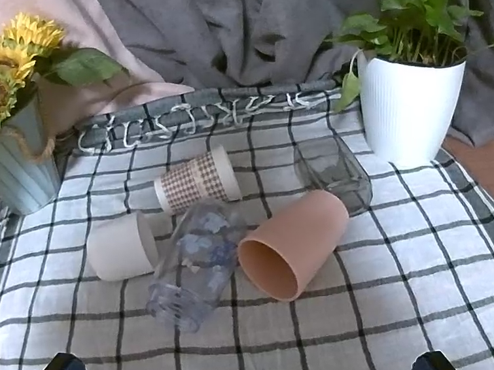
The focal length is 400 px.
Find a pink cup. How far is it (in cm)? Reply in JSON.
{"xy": [283, 253], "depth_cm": 34.9}
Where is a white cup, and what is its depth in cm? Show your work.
Pixel: (120, 248)
Edges: (113, 220), (128, 277)
Apparent span = √((128 − 113)² + (277 − 220)²) = 59 px
Physical span ≈ 6.3 cm
Depth = focal length × physical span ÷ apparent span = 400 × 6.3 ÷ 59 = 42.7 cm
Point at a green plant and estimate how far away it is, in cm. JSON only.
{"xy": [429, 6], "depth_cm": 34.0}
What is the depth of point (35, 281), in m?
0.456
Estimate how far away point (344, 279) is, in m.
0.404
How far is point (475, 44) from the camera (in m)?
0.448
